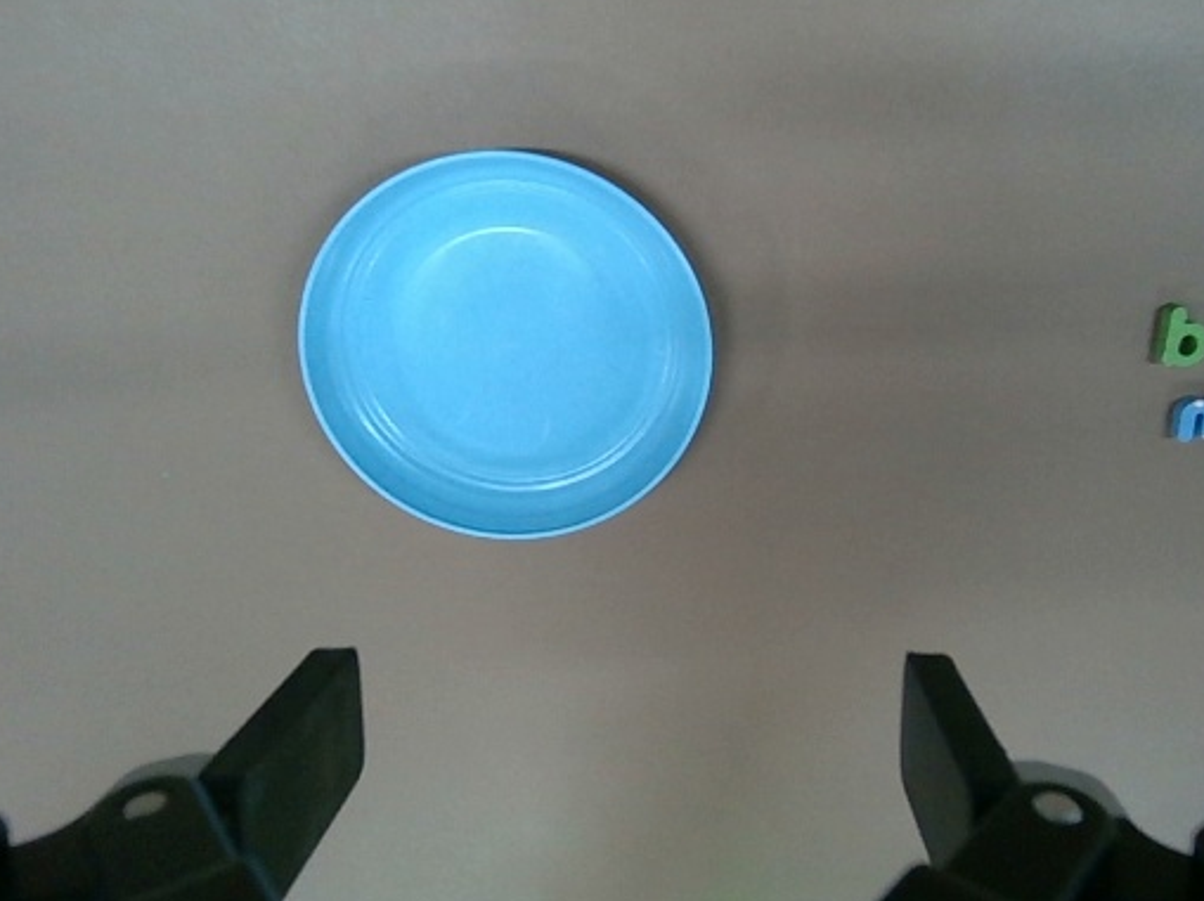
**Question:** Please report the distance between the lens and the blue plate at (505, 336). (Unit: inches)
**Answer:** Around 18.3 in.

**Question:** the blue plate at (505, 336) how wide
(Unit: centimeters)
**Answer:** 19.8 cm or so.

